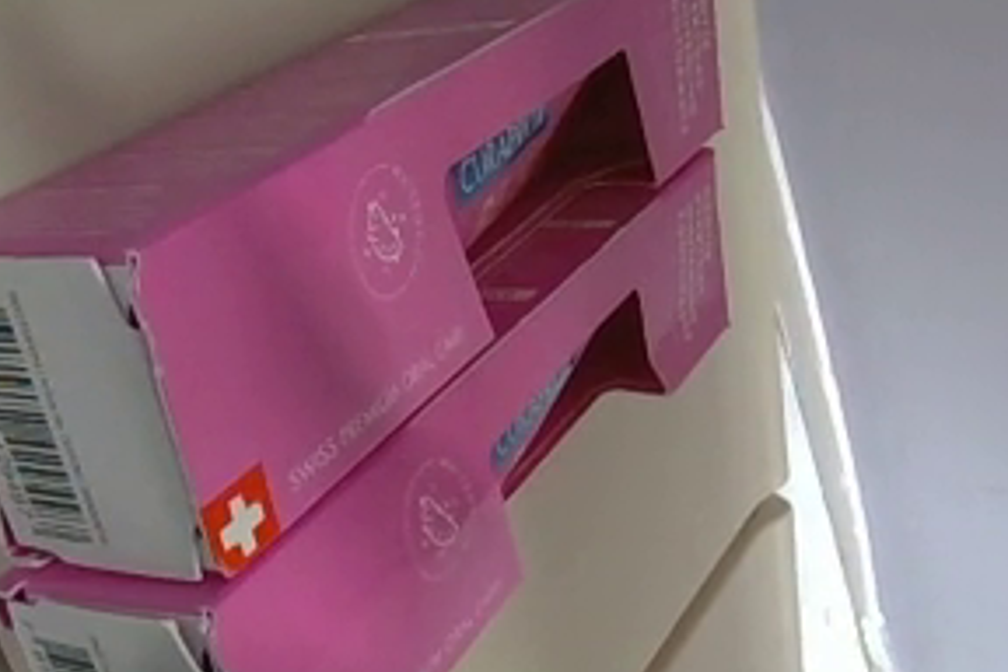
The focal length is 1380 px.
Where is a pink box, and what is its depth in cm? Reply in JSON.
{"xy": [197, 320], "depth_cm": 13.3}
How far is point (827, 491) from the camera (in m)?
0.55
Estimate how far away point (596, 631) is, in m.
0.31
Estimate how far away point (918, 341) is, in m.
0.51
